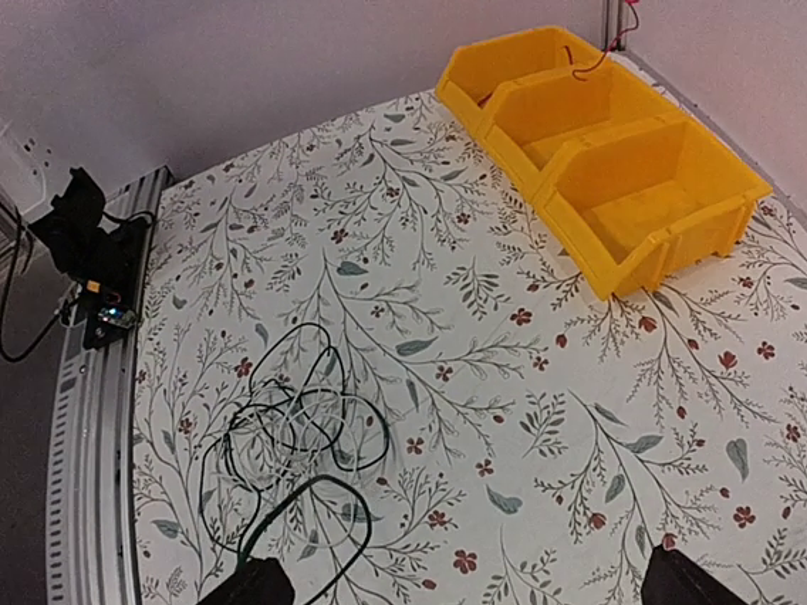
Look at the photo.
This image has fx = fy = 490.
**is the metal rail seen at (93, 571) left or right of the yellow bin seen at (642, 195) in this picture?
A) left
B) right**
A

**Does the metal rail seen at (93, 571) need to move down or up in the image so that it reaches the yellow bin seen at (642, 195)?
A) down
B) up**
B

